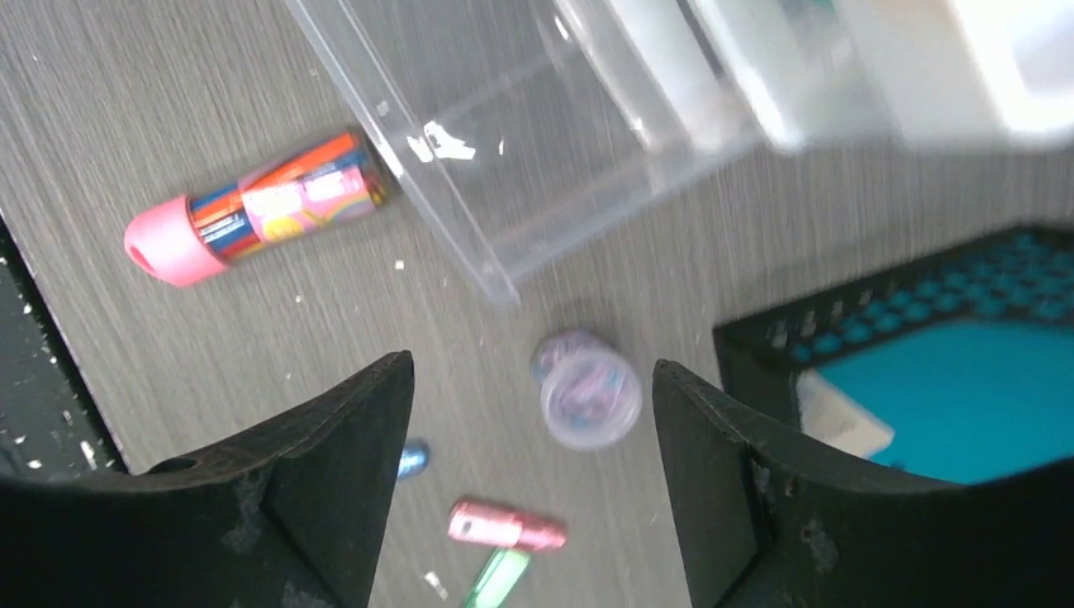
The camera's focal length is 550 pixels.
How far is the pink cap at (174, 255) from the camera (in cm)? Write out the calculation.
Physical span ≈ 3.9 cm
Endpoints: (148, 210), (190, 282)
Apparent span = √((190 − 148)² + (282 − 210)²) = 83 px
Depth = focal length × physical span / apparent span = 550 × 3.9 / 83 = 25.8 cm
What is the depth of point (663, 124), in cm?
33.8
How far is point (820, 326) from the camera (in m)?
0.356
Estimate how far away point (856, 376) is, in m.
0.354
